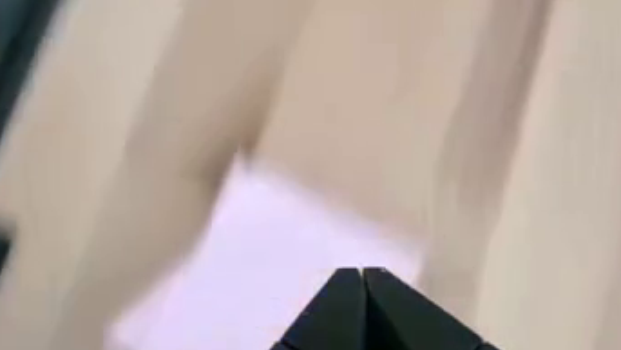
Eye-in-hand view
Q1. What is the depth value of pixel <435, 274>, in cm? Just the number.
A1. 22.4

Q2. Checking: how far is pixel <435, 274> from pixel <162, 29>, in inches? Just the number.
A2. 5.8

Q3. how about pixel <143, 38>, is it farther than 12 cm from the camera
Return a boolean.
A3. True

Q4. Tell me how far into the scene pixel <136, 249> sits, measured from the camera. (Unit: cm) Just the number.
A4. 22.2

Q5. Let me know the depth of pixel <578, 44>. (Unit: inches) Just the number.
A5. 9.7

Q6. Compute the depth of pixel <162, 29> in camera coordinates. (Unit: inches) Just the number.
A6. 9.5

